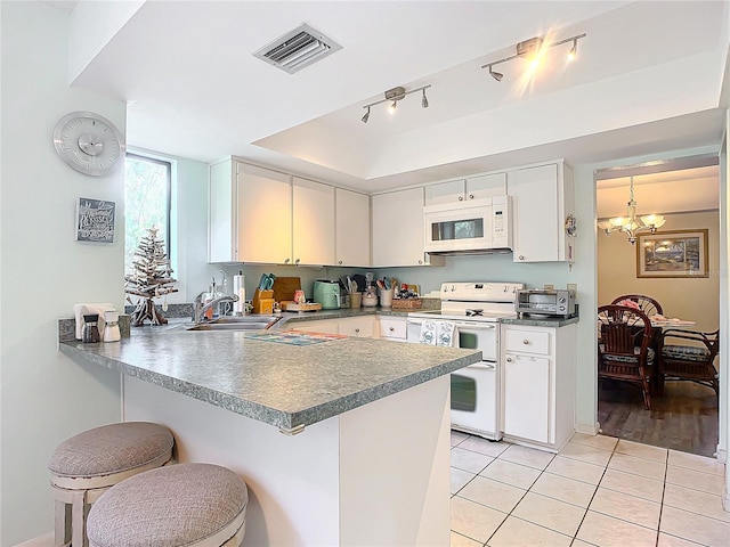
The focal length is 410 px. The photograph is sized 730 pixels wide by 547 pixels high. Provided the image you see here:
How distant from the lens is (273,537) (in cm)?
124

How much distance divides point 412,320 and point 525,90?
1873 millimetres

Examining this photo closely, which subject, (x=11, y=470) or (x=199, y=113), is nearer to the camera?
(x=11, y=470)

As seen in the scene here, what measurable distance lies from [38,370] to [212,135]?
5.14 ft

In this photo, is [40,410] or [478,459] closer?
[40,410]

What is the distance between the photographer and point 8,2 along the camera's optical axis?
1.77 m

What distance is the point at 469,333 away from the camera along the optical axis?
3.18 metres

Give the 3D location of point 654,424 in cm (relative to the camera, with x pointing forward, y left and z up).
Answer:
(341, -238, -124)

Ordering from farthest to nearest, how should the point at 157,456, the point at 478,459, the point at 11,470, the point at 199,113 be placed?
the point at 478,459 → the point at 199,113 → the point at 11,470 → the point at 157,456

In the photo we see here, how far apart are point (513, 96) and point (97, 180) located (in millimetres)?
2520

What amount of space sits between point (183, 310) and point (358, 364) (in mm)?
2176

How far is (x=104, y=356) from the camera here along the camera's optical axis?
4.96 feet

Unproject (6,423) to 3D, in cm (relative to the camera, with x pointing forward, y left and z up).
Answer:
(172, 149, -62)

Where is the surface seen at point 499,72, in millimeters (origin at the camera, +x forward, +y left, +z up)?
(2453, -794, 1193)

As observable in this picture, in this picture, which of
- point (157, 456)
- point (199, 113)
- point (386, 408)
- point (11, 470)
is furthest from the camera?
point (199, 113)

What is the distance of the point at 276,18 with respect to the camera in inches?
57.7

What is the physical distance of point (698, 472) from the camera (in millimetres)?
2545

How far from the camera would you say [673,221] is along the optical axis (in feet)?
18.5

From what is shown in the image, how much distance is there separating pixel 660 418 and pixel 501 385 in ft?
5.44

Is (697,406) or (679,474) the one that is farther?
(697,406)

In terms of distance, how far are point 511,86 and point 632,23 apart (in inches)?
29.0

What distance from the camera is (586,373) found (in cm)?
321

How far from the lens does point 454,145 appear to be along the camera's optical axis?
3.17 m
